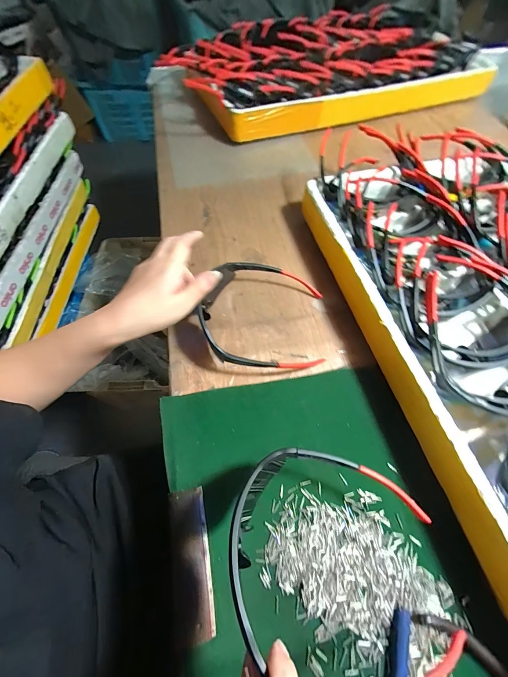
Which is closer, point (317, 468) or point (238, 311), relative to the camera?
point (317, 468)

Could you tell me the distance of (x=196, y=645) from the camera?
0.804 ft

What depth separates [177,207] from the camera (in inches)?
20.99

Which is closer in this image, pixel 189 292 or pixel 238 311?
pixel 189 292

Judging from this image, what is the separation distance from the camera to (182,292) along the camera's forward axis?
29.2 cm

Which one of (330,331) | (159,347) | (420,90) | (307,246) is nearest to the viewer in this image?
(330,331)

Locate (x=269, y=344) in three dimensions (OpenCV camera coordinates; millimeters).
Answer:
(21, 9, 397)

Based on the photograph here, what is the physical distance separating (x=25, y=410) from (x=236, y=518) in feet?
0.742

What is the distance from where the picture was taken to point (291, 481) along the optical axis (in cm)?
31.1

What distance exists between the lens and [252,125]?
0.589 m

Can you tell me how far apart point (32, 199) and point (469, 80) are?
1070 mm

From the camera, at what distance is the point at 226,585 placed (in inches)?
10.71

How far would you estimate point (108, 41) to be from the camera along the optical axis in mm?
1240

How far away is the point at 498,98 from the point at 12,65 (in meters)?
1.158

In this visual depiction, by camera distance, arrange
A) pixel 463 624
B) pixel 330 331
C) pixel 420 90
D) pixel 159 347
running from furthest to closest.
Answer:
1. pixel 159 347
2. pixel 420 90
3. pixel 330 331
4. pixel 463 624

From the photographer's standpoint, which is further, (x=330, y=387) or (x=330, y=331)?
(x=330, y=331)

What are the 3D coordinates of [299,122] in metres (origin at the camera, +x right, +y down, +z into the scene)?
(0.098, -0.464, 0.617)

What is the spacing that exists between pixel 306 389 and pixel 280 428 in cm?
6.0

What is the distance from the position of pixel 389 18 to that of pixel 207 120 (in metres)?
0.704

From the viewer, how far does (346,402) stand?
1.169 feet

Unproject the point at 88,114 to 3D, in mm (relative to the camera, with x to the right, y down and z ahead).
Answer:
(-843, -1147, 1467)

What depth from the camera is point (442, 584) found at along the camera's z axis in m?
0.270

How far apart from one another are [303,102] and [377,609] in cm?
81.0
